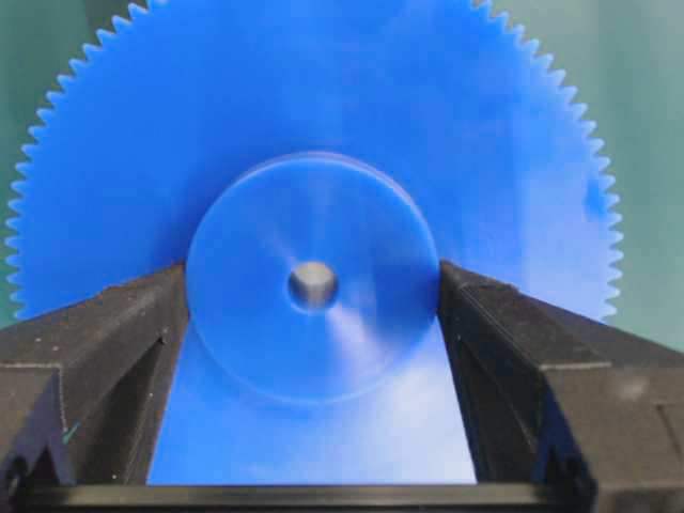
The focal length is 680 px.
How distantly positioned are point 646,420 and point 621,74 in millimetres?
220

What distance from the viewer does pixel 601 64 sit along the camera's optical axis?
0.27 metres

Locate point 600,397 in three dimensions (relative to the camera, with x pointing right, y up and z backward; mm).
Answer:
(36, -19, -90)

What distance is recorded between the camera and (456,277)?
0.14 meters

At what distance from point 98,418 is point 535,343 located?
3.29 inches

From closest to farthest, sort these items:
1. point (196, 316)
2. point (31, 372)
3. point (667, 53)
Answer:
point (31, 372)
point (196, 316)
point (667, 53)

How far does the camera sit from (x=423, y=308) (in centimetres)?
16.1

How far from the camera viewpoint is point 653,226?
0.27m

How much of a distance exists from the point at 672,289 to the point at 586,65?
0.10 m

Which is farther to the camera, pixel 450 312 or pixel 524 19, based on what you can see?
pixel 524 19

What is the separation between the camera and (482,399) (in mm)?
134

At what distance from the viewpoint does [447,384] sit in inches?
7.11

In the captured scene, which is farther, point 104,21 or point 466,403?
point 104,21

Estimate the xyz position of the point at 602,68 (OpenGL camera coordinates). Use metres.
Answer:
(0.110, 0.074, -0.273)

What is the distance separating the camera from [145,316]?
0.436 ft

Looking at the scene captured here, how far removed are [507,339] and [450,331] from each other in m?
0.04

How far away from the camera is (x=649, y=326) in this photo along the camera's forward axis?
0.878 ft

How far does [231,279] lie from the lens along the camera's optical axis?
15.9cm

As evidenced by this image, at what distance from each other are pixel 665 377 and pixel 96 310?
0.09 meters

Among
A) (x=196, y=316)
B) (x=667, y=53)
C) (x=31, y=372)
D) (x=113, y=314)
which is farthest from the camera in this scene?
(x=667, y=53)

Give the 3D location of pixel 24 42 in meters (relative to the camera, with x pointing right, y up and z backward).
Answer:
(-0.141, 0.097, -0.311)

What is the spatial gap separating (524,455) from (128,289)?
8.3 centimetres

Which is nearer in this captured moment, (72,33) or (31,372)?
(31,372)
